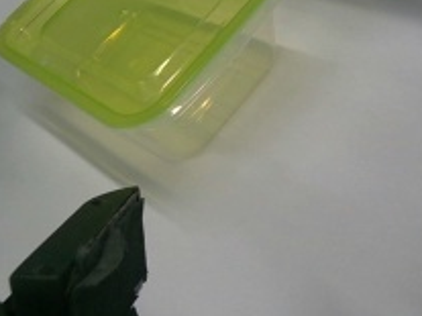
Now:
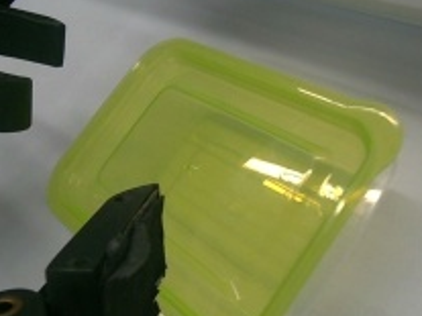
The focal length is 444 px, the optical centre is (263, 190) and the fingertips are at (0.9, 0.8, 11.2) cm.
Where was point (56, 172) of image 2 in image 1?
[5, 25]
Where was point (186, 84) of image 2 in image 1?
out of view
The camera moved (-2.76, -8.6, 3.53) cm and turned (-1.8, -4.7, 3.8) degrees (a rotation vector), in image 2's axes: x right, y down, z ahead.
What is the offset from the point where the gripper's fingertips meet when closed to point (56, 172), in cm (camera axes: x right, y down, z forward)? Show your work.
In image 1: (5, 25)
Lens distortion: small
With the camera's turn undone = (5, 25) rotated by (1.8, 4.7, -3.8) degrees = (39, 32)
Disparity in y = 32 - 172 = -140 px
Pixels from centre = 32 - 190 = -158 px
Depth = (focal length * move down - pixels from centre * move ahead) / disparity = (444 * (-8.6) - (-158) * 3.53) / (-140) = (-3818.4 - (-557.74)) / (-140) = -3260.66 / (-140) = 23.3 cm
Right of the camera = (x - centre x) * depth / focal length = (56 - 263) * 23.3 / 444 = -10.9 cm
Down from the camera = (y - centre y) * depth / focal length = (172 - 190) * 23.3 / 444 = -0.9 cm
From the fingertips = (right, down, depth) - fingertips = (-10.9, -0.9, 23.3) - (0.9, 0.8, 11.2) = (-11.8, -1.7, 12.1) cm
Is that point where the fingertips would close? no
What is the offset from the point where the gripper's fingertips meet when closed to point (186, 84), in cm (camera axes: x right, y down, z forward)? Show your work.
In image 1: out of view, so can't triangulate
Depth by eye: about 22.3 cm
Right of the camera = (x - centre x) * depth / focal length = (186 - 263) * 22.3 / 444 = -3.9 cm
Down from the camera = (y - centre y) * depth / focal length = (84 - 190) * 22.3 / 444 = -5.3 cm
From the fingertips = (right, down, depth) - fingertips = (-3.9, -5.3, 22.3) - (0.9, 0.8, 11.2) = (-4.8, -6.1, 11.1) cm
Is that point where the fingertips would close? no
